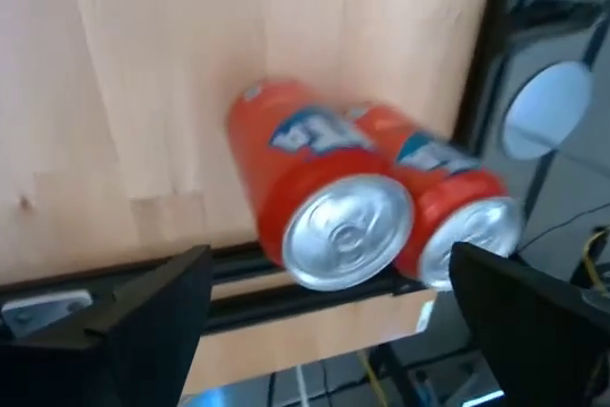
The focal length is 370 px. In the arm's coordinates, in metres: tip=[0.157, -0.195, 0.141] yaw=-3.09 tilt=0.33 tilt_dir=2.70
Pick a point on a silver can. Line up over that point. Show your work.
Silver can: at (351, 222)
Spot straight below the gripper: (283, 187)
Error right in the picture ≈ 0.028 m
Error up in the picture ≈ -0.016 m
Picture right, in the arm's axes = (cos(yaw), sin(yaw)) = (cos(-3.09), sin(-3.09)) = (-0.999, -0.052)
Picture up, in the arm's axes = (-sin(yaw), cos(yaw)) = (0.052, -0.999)
Move = error right × picture right + error up × picture up = 0.028 × (-0.999, -0.052) + (-0.016) × (0.052, -0.999) = (-0.029, 0.015) m
New position = tip + move = (0.157, -0.195) + (-0.029, 0.015) = (0.128, -0.180) m
Length of the move = √((-0.029)² + 0.015²) = 0.033 m
Lined up to begin with (within 0.02 m)? 0.033 ≥ 0.02, so no
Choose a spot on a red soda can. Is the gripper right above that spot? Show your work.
Red soda can: at (331, 204)
Spot straight below the gripper: (283, 187)
Error right in the picture ≈ 0.018 m
Error up in the picture ≈ -0.005 m
Picture right, in the arm's axes = (cos(yaw), sin(yaw)) = (cos(-3.09), sin(-3.09)) = (-0.999, -0.052)
Picture up, in the arm's axes = (-sin(yaw), cos(yaw)) = (0.052, -0.999)
Move = error right × picture right + error up × picture up = 0.018 × (-0.999, -0.052) + (-0.005) × (0.052, -0.999) = (-0.018, 0.004) m
New position = tip + move = (0.157, -0.195) + (-0.018, 0.004) = (0.139, -0.191) m
Length of the move = √((-0.018)² + 0.004²) = 0.018 m
Lined up (within 0.02 m)? 0.018 < 0.02, so yes
